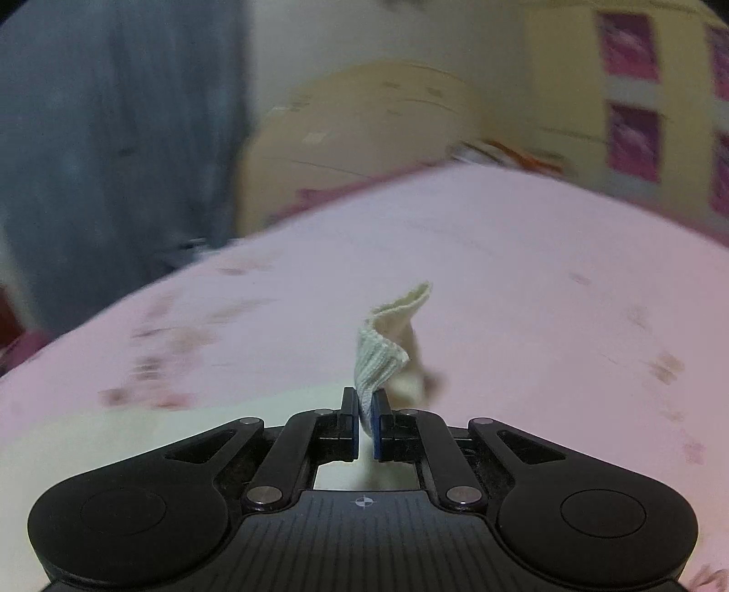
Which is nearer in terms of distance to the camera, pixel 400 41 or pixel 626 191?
pixel 400 41

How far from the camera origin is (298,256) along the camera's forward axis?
1.501 feet

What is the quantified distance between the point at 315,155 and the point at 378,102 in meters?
0.436

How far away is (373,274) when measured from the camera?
378mm

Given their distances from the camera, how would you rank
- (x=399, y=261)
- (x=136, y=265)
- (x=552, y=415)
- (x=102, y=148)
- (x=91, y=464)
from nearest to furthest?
(x=552, y=415) < (x=91, y=464) < (x=399, y=261) < (x=102, y=148) < (x=136, y=265)

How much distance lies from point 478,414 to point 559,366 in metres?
0.075

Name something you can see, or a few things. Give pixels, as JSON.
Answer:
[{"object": "garment", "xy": [387, 345]}]

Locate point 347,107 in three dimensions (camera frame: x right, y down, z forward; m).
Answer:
(-0.081, -0.999, 1.414)

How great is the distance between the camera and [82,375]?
1.119ft

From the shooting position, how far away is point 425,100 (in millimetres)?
1543

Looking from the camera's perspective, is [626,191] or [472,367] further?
[626,191]

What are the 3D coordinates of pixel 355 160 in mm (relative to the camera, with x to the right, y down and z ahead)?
(-45, -769, 1559)

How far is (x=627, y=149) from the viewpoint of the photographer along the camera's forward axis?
4.605 feet

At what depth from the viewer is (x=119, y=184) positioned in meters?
1.094

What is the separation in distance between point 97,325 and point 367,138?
1.483m

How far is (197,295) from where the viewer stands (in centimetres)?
43.7

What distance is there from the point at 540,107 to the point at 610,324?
2.356 meters

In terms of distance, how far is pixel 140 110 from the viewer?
1.004m
